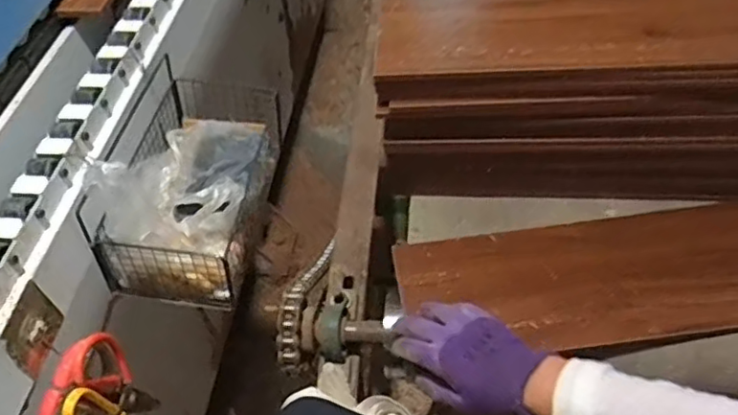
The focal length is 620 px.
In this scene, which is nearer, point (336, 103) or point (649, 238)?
point (649, 238)

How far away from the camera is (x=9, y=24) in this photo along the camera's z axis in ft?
2.125

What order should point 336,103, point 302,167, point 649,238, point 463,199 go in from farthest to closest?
point 336,103 > point 302,167 > point 463,199 > point 649,238

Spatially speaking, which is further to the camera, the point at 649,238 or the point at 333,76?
the point at 333,76

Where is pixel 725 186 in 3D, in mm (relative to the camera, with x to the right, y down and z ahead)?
(440, -25, 788)

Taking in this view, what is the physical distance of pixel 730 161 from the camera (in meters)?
0.765

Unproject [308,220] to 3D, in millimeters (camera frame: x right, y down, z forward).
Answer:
(-176, 40, 1805)

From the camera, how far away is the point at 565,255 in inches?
28.86

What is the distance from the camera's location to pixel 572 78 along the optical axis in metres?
0.678

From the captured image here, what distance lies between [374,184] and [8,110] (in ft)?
1.635

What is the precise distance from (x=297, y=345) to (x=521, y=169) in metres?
0.347

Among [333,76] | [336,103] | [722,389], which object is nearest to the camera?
[722,389]

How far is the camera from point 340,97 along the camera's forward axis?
2.173 metres

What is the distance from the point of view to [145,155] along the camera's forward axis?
69.8 cm

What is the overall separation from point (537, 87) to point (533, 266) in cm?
20.4

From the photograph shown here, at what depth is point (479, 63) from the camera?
0.675 meters

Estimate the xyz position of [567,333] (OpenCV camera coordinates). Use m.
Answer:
(0.208, 0.133, 0.657)

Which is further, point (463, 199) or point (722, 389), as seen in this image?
point (463, 199)

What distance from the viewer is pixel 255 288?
1587mm

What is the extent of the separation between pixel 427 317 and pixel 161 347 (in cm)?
71.8

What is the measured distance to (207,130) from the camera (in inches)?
30.15

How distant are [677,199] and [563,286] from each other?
0.216 m

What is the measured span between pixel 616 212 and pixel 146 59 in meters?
0.603
